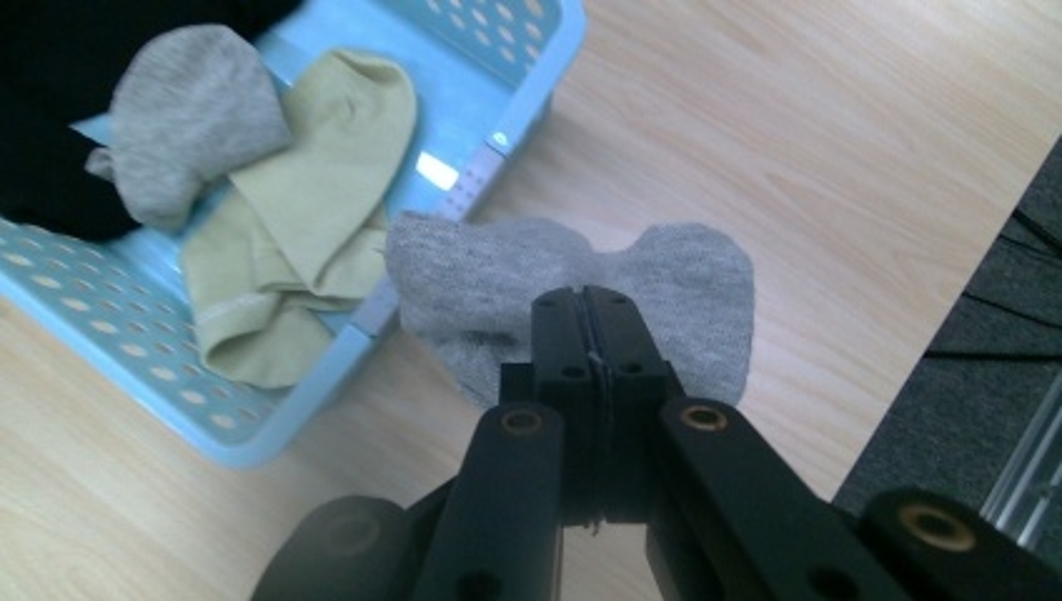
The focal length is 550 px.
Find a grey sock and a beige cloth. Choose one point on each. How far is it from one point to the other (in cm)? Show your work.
Grey sock: pixel (196, 118), depth: about 25.3 cm
Beige cloth: pixel (281, 256), depth: about 25.8 cm
Gap in the image plane: about 7.5 cm
Depth gap = 25.8 - 25.3 = 0.5 cm
Straight-line distance = sqrt(gap in the image plane^2 + depth gap^2) = sqrt(7.5^2 + 0.5^2) = 7.5 cm
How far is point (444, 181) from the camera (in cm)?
27.8
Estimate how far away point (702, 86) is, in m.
0.280
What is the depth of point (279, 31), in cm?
28.9
